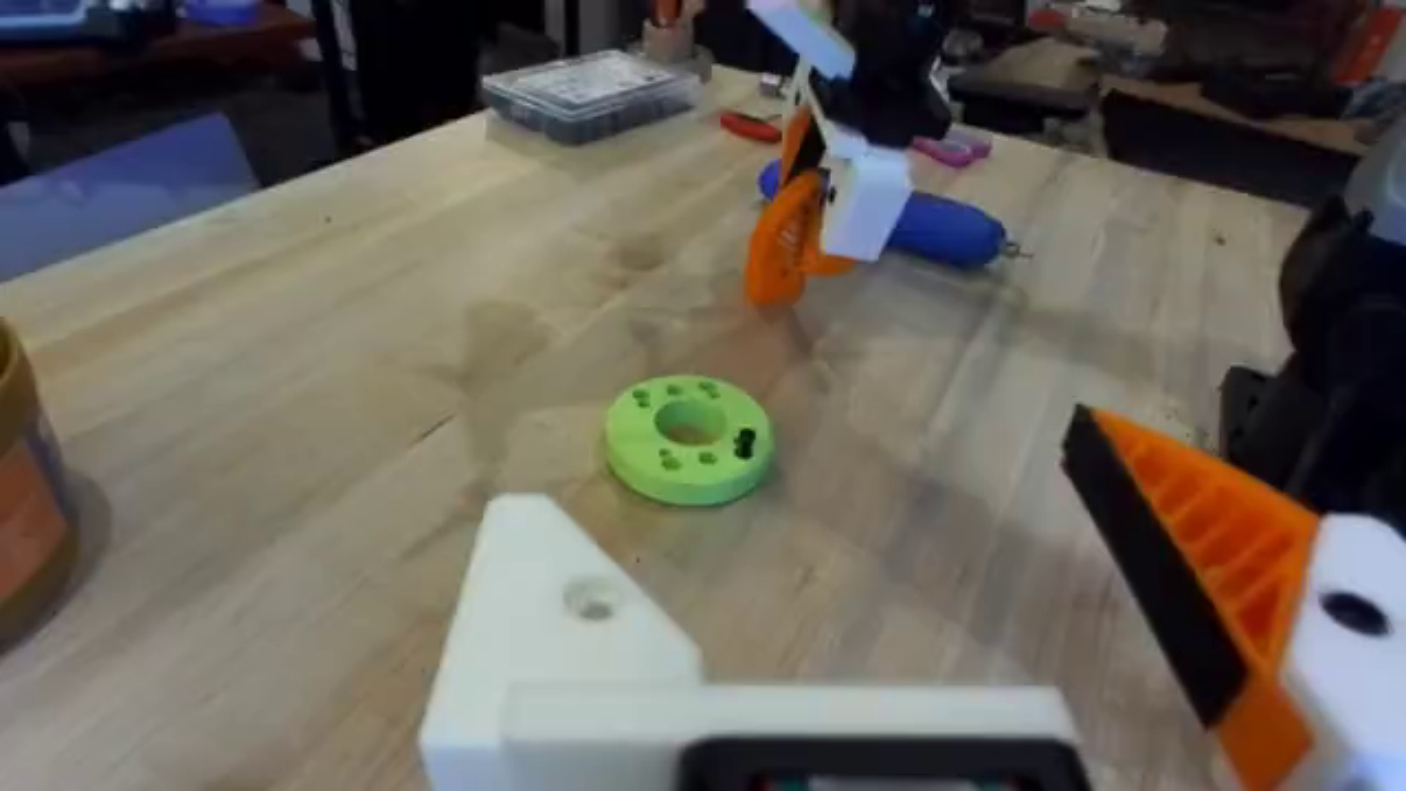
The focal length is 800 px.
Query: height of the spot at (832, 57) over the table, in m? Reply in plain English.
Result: Its height is 0.179 meters.
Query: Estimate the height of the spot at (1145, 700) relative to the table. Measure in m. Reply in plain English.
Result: It's 0.000 meters up.
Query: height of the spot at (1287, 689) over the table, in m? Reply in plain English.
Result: Its height is 0.217 meters.
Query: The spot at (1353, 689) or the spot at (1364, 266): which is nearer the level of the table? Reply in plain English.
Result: The spot at (1364, 266) is lower.
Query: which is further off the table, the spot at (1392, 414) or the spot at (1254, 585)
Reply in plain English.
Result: It's the spot at (1254, 585).
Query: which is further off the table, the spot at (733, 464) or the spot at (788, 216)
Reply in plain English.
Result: It's the spot at (788, 216).
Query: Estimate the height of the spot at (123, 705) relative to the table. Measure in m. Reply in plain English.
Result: Its height is 0.000 meters.
